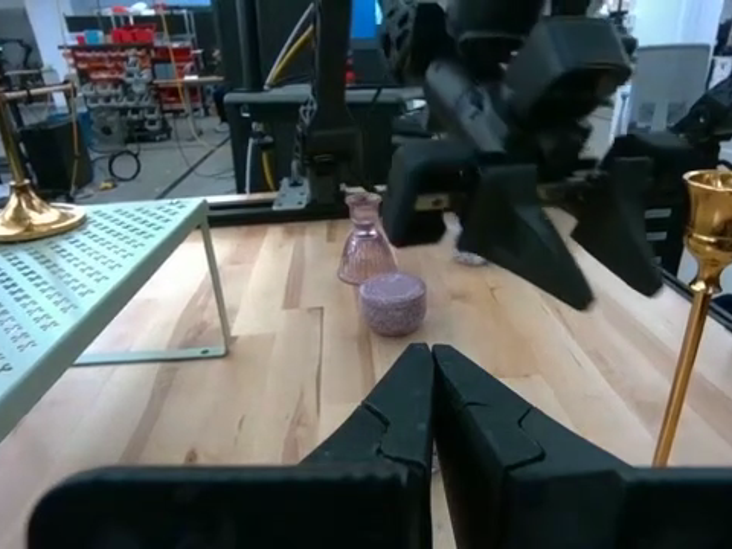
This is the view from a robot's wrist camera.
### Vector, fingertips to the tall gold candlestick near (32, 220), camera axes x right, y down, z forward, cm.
(-24.1, -5.8, 21.0)

